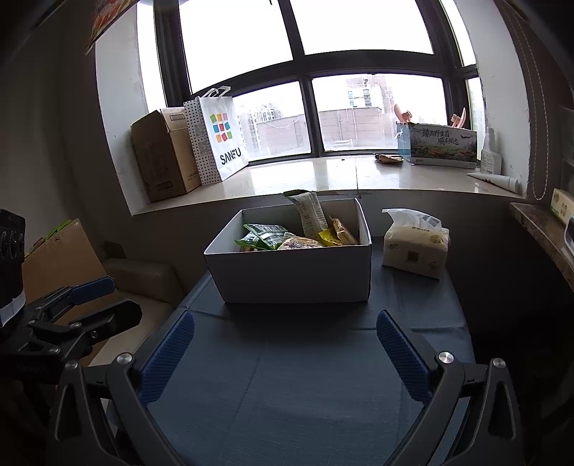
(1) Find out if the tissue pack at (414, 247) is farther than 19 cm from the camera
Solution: Yes.
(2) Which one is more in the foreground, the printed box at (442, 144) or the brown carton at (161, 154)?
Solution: printed box
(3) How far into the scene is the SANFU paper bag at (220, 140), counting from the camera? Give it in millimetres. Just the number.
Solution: 886
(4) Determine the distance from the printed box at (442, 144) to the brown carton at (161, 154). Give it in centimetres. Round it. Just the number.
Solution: 111
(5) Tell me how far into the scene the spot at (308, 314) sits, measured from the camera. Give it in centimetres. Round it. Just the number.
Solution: 37
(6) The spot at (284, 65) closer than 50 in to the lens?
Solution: Yes.
